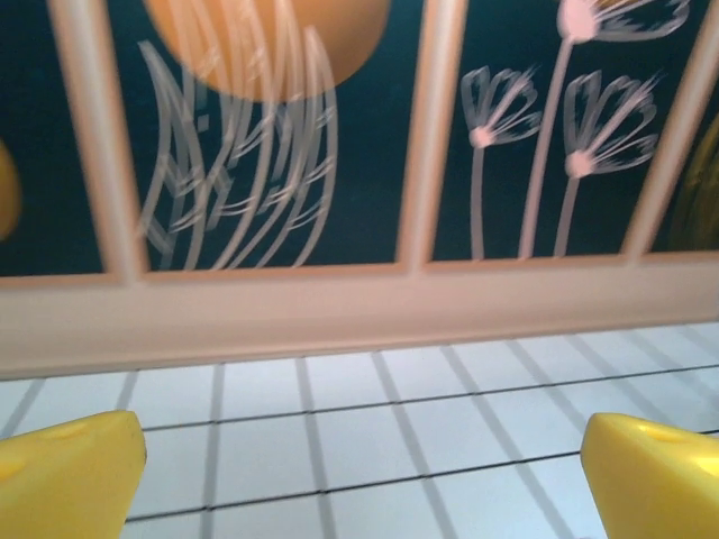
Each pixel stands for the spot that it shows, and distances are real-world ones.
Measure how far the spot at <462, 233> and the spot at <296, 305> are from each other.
About 23.8 centimeters, straight-line.
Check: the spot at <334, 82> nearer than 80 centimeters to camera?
Yep.
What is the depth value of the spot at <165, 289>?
53.5 centimeters.
